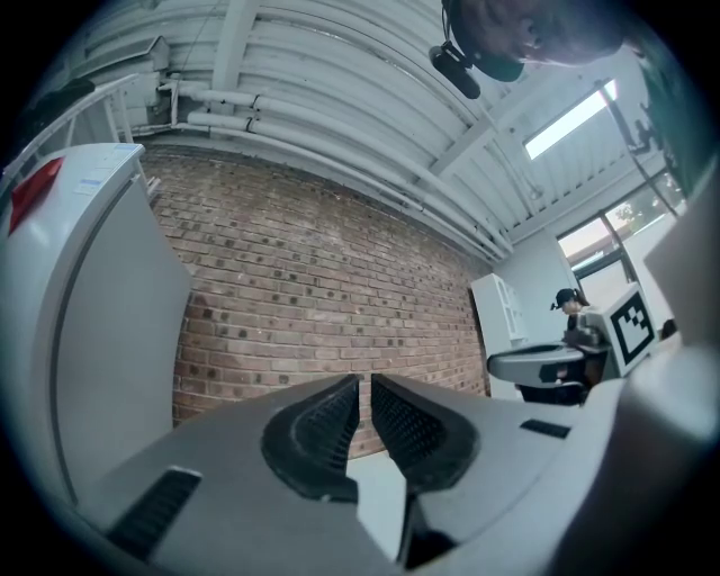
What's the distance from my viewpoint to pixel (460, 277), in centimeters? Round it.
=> 167cm
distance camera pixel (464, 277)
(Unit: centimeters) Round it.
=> 171cm
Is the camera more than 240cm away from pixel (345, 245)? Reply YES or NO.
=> NO
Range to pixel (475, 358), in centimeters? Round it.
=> 131cm
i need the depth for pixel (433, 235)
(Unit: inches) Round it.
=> 67in
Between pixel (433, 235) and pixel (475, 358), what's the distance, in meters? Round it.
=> 1.28m
